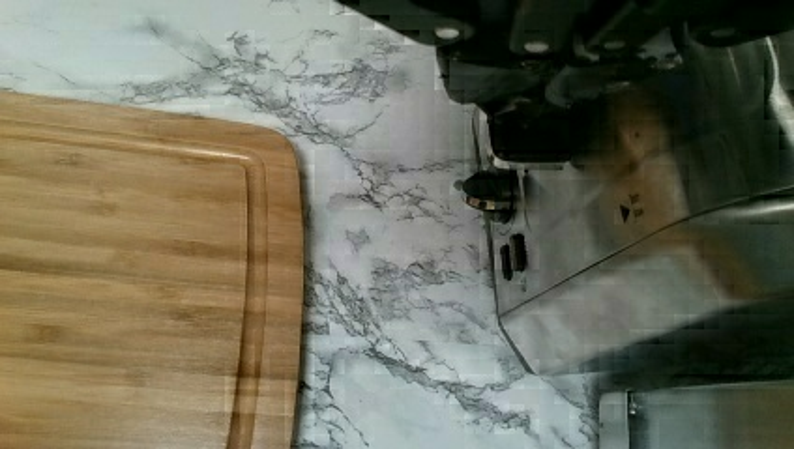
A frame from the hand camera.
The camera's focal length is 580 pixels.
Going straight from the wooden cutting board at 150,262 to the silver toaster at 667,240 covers twenty-two centimetres.
